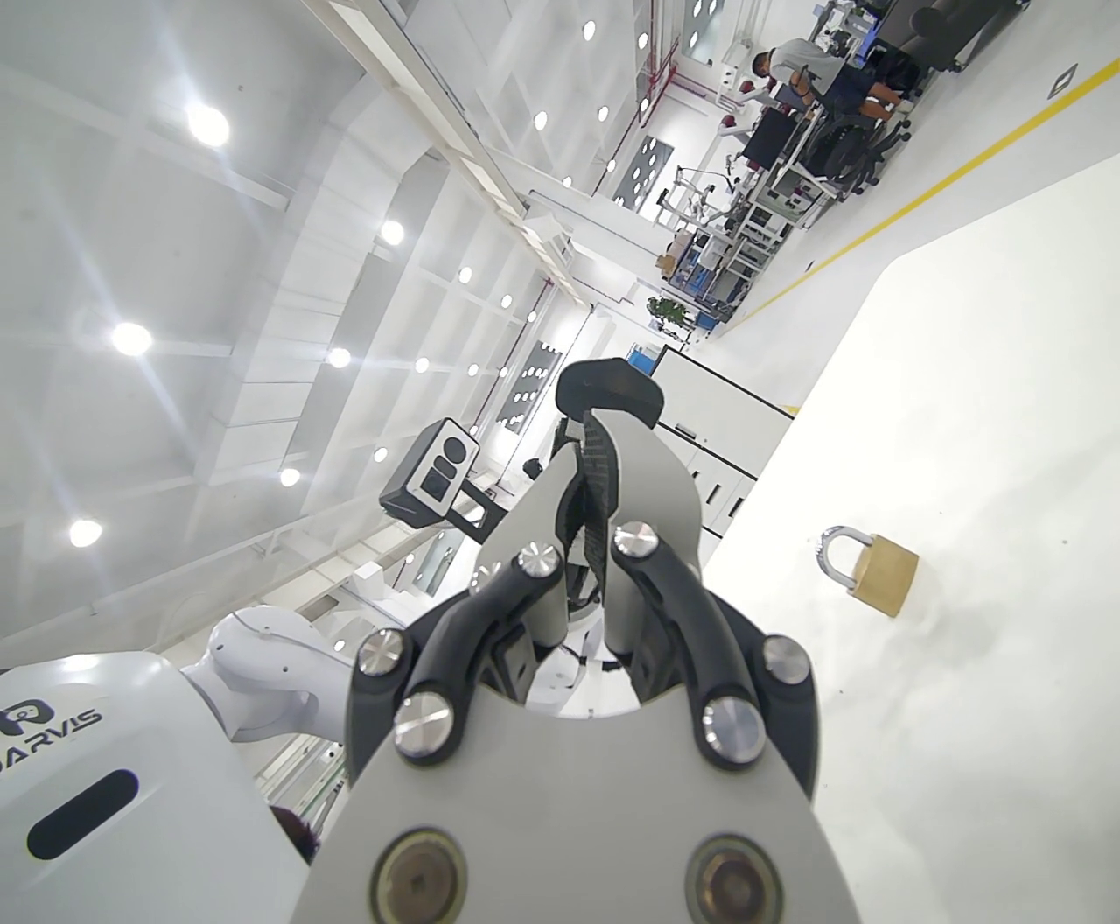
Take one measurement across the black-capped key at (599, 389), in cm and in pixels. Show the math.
True size ≈ 6.1 cm
Edge pixels: (557, 385), (663, 396)
Size in the image = √((663 - 557)² + (396 - 385)²) = 107 px
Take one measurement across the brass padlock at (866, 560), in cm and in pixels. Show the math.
True size ≈ 4.4 cm
Edge pixels: (849, 594), (880, 535)
Size in the image = √((880 - 849)² + (594 - 535)²) = 67 px
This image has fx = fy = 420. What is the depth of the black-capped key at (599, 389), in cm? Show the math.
Distance from the camera = focal length × true size / size in the image = 420 × 6.1 / 107 = 23.9 cm
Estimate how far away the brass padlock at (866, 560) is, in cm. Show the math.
Distance from the camera = focal length × true size / size in the image = 420 × 4.4 / 67 = 27.6 cm
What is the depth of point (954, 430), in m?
0.287
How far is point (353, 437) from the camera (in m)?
4.875
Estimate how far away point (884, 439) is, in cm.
36.7
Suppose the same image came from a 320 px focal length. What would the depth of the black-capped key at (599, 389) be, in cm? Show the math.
Distance from the camera = focal length × true size / size in the image = 320 × 6.1 / 107 = 18.2 cm
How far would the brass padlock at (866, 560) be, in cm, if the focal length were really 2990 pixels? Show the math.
Distance from the camera = focal length × true size / size in the image = 2990 × 4.4 / 67 = 196.4 cm
